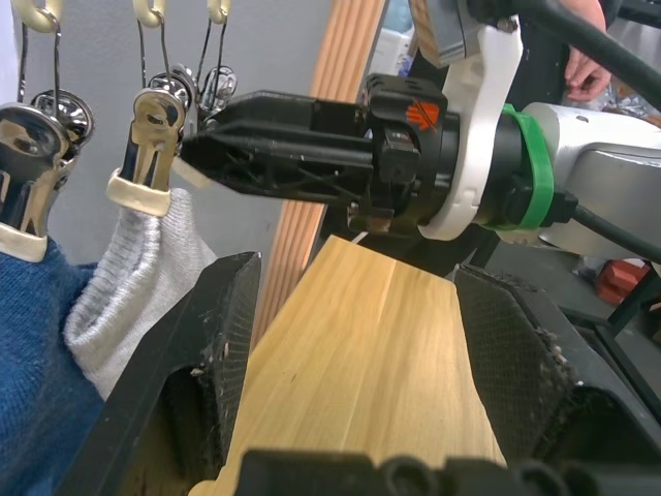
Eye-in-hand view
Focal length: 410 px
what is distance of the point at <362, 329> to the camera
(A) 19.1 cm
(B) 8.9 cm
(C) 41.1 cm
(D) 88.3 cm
C

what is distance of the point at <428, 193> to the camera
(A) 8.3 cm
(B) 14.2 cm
B

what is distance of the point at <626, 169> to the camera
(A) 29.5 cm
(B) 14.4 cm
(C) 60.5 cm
B

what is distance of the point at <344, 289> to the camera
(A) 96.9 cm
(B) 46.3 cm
B

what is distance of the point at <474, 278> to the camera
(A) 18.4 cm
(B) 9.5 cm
B

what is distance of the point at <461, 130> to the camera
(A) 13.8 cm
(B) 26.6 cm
A

